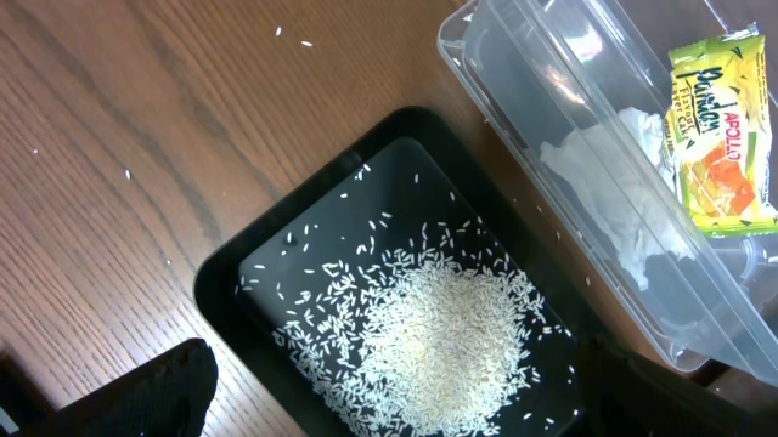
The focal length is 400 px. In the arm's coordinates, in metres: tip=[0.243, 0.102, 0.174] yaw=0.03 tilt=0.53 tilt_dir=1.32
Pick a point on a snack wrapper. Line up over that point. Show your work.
Snack wrapper: pixel (717, 120)
Going straight down, the gripper lands at: (348, 280)
Error right in the image ≈ 0.234 m
Error up in the image ≈ 0.108 m
Image right, in the arm's axes = (cos(yaw), sin(yaw)) = (cos(0.03), sin(0.03)) = (1.000, 0.030)
Image up, in the arm's axes = (-sin(yaw), cos(yaw)) = (-0.030, 1.000)
Move = error right · image right + error up · image up = 0.234 · (1.000, 0.030) + 0.108 · (-0.030, 1.000) = (0.231, 0.115) m
New position = tip + move = (0.243, 0.102) + (0.231, 0.115) = (0.474, 0.217) m
Distance to move = √(0.231² + 0.115²) = 0.258 m
Lined up already (within 0.02 m)? 0.258 ≥ 0.02, so no
